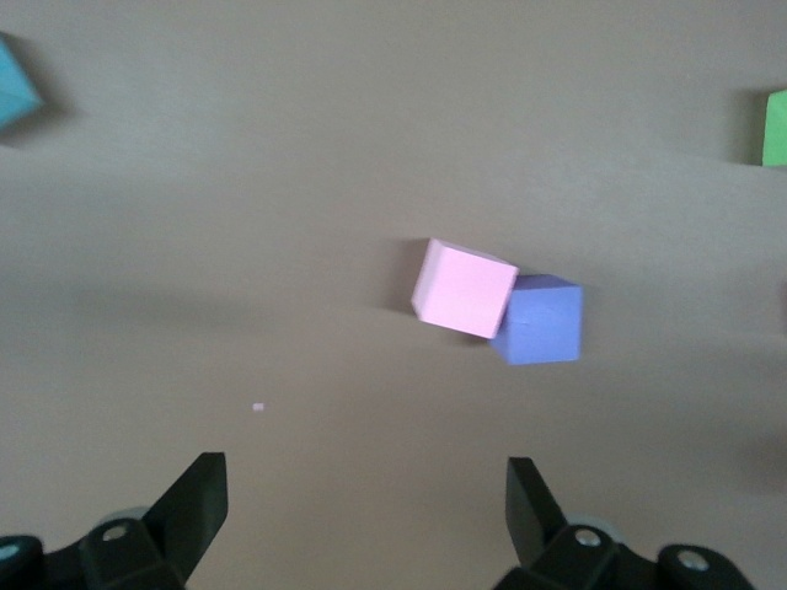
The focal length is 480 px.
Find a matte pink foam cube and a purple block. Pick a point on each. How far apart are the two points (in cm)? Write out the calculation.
Matte pink foam cube: at (462, 288), depth ~ 36.2 cm
Purple block: at (542, 322), depth ~ 37.2 cm
Difference across the image ~ 6.9 cm
Depth difference = 37.2 - 36.2 = 1.0 cm
Distance = sqrt(difference across the image**2 + depth difference**2) = sqrt(6.9**2 + 1.0**2) = 7.0 cm
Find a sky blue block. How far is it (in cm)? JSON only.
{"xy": [20, 98], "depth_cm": 34.6}
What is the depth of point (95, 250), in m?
0.390
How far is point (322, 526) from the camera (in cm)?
45.2
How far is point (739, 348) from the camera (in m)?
0.453
